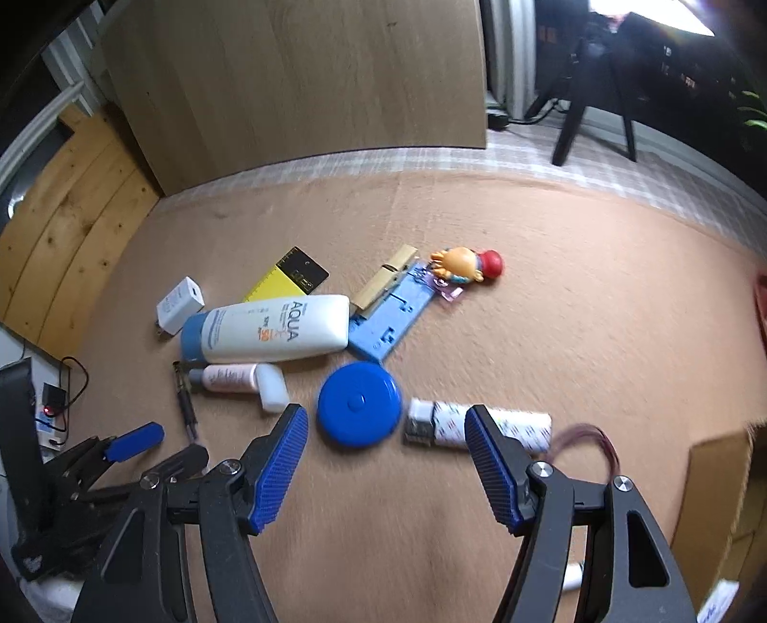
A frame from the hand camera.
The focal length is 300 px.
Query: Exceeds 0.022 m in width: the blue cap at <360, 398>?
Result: Yes.
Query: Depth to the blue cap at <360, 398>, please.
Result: 16.6 cm.
